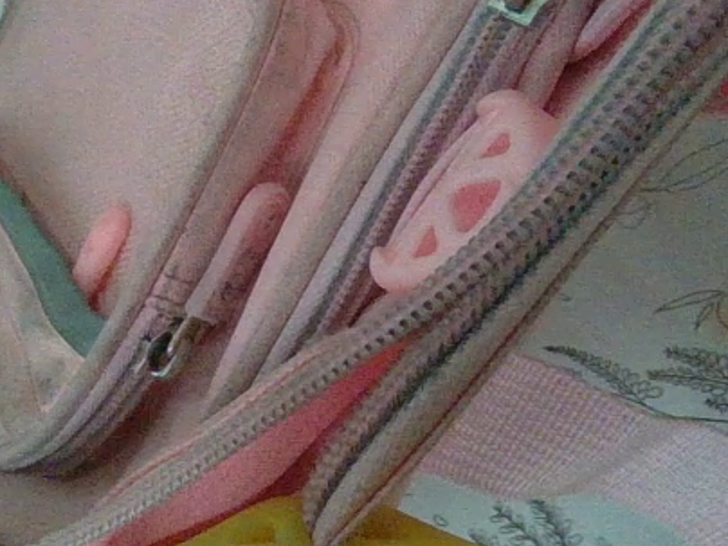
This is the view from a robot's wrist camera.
Question: Based on this photo, what's the distance between the spot at pixel (x=566, y=420) and the spot at pixel (x=705, y=191)? (in m) Roughly is fine.
Answer: 0.06 meters

Question: Based on this photo, what's the distance between the spot at pixel (x=712, y=507) and the spot at pixel (x=673, y=72)? (in m) Roughly is fine.
Answer: 0.11 meters

Question: Based on this photo, what's the distance between the spot at pixel (x=624, y=436) and the spot at pixel (x=700, y=35)? (in m) Roughly is fine.
Answer: 0.11 meters

Question: Need the farther of the spot at pixel (x=700, y=35) and the spot at pixel (x=671, y=402) from the camera.
Answer: the spot at pixel (x=671, y=402)

Question: From where this photo was taken, how far away is the spot at pixel (x=712, y=507)? (in m) Roughly is fine.
Answer: 0.16 meters

Question: i need the depth for the spot at pixel (x=673, y=72)
(in m) Roughly is fine.
Answer: 0.08 meters

Question: Checking: how far is the spot at pixel (x=624, y=436) from my camera right now? (in m) Roughly is fine.
Answer: 0.17 meters

Question: Checking: how far is the spot at pixel (x=566, y=420) from my camera right now? (in m) Roughly is fine.
Answer: 0.18 meters

